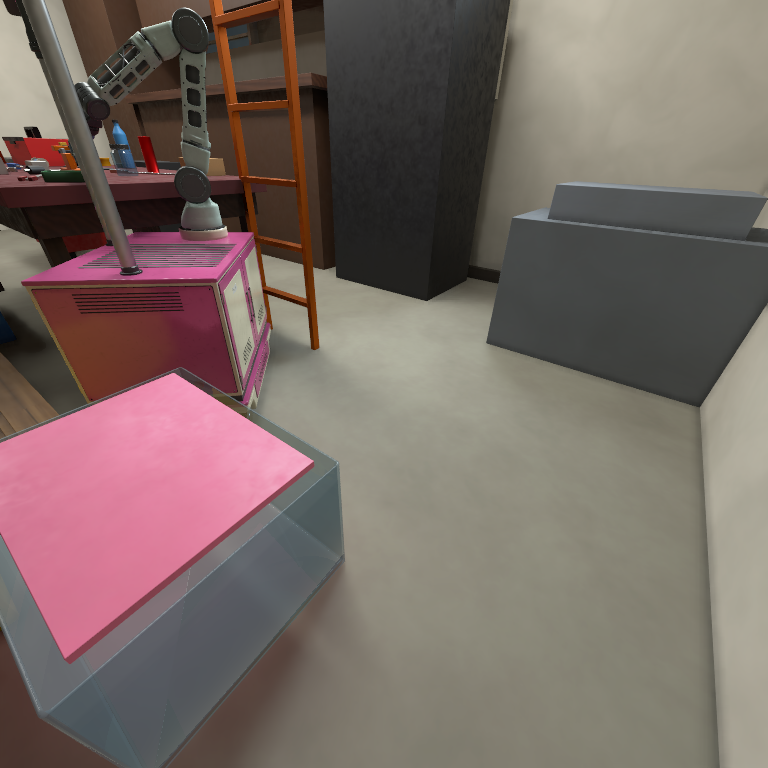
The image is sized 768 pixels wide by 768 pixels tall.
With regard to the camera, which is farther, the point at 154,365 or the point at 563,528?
the point at 154,365

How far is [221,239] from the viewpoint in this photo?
1.507m

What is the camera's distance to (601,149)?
96.78 inches

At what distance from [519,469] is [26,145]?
10.907 ft

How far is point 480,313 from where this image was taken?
2.544 meters

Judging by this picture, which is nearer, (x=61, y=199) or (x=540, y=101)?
(x=61, y=199)

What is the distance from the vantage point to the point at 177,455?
751 mm

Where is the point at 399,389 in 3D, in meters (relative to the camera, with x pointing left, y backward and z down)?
(-0.075, -1.689, 0.026)

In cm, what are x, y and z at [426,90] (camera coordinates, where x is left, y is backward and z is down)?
(-25.4, -209.7, -175.4)

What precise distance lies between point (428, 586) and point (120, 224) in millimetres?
1310

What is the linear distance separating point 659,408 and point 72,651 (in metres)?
2.051

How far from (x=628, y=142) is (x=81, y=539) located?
336.8 centimetres

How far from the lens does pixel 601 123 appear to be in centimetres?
240.1

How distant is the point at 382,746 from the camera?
0.668 m

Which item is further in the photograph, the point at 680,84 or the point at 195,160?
the point at 680,84

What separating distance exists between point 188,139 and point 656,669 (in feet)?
6.988

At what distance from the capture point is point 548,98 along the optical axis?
8.232 ft

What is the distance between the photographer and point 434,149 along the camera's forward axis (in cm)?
221.3

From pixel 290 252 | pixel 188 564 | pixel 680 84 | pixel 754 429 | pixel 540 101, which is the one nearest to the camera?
pixel 188 564

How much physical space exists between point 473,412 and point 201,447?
1.116 meters

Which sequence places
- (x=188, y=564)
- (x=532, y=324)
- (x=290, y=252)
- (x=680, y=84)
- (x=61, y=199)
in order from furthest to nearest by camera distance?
(x=290, y=252) → (x=680, y=84) → (x=532, y=324) → (x=61, y=199) → (x=188, y=564)

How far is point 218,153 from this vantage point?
354.5cm

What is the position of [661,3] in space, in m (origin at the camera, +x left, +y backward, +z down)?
(-1.608, -2.034, -2.205)
